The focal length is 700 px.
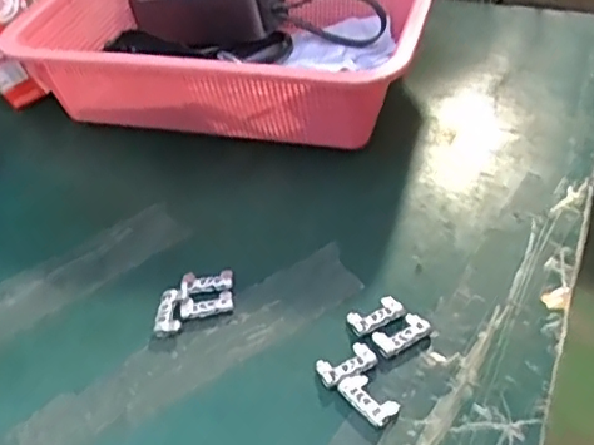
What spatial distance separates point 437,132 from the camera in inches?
20.37

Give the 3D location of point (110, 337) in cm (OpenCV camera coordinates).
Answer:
(-10.5, 6.5, 40.2)

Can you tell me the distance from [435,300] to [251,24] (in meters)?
0.280

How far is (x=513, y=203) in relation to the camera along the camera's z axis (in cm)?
45.0

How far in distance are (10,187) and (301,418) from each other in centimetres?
29.8

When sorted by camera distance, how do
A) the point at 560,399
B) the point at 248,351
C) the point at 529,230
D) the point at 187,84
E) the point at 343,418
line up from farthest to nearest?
the point at 560,399
the point at 187,84
the point at 529,230
the point at 248,351
the point at 343,418

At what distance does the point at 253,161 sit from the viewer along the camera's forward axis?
0.516 meters

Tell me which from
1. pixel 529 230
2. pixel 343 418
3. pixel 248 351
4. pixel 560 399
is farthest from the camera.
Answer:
pixel 560 399

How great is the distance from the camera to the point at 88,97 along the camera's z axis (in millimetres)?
526

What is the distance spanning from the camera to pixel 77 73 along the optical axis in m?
0.511

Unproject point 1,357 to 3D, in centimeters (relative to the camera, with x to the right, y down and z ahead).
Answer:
(-16.6, 7.6, 40.1)

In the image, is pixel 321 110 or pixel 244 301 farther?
pixel 321 110

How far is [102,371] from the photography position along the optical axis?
0.385 metres

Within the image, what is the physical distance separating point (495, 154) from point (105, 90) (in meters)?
0.285

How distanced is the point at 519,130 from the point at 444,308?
172 mm

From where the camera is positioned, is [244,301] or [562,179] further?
[562,179]

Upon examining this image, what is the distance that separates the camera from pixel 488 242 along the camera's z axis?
16.91 inches

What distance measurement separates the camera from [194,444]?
34.7cm

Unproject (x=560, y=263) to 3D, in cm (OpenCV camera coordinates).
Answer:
(15.6, 2.4, 41.3)

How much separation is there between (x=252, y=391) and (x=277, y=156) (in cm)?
20.1

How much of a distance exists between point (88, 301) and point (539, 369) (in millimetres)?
259

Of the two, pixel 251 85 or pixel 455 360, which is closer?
pixel 455 360

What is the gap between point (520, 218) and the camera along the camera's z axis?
0.442 m
